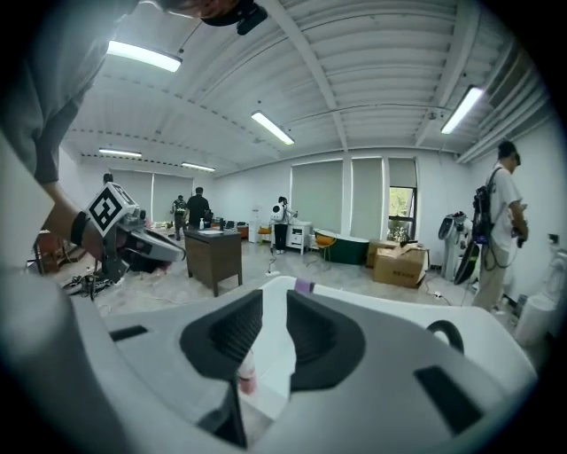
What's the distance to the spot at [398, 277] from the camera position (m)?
Its depth is about 1.583m.
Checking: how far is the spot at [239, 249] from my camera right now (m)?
Roughly 1.713m.
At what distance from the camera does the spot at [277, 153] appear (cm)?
344.3cm, roughly.
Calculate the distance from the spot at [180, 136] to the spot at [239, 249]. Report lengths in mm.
That's roughly 3138mm.
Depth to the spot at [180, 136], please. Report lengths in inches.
Its depth is about 93.8in.
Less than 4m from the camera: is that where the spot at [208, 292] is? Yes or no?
Yes.
